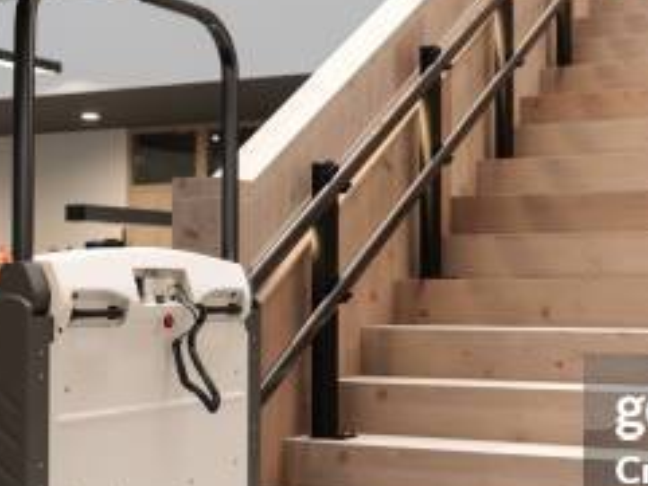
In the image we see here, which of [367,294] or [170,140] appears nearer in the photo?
[367,294]

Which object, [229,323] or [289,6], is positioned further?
[289,6]

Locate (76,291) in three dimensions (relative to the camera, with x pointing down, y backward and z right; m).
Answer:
(0.09, -2.34, -0.43)

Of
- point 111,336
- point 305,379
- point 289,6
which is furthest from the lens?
point 289,6

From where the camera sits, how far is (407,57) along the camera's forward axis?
436 cm

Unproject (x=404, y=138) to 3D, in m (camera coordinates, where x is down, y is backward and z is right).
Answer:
(-0.35, -4.35, 0.27)

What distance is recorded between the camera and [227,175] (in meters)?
2.98

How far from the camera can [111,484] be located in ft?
8.04

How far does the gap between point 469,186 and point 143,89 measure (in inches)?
250

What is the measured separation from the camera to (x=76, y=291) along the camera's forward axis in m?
2.34

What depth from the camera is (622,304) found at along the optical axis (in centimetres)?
391

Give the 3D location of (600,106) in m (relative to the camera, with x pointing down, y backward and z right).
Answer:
(-0.53, -4.99, 1.07)

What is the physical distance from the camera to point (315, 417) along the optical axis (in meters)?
3.70

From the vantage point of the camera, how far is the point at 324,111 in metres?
3.86

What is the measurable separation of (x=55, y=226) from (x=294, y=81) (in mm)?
5344

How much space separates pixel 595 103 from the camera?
5.00 meters

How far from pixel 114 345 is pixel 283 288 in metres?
1.26

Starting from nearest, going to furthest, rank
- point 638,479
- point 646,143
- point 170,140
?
point 638,479 → point 646,143 → point 170,140

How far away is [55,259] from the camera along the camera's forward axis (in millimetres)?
2325

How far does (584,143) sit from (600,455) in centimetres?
184

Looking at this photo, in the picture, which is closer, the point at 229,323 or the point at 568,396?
the point at 229,323

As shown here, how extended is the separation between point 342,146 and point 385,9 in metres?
0.65

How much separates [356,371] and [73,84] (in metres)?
7.32
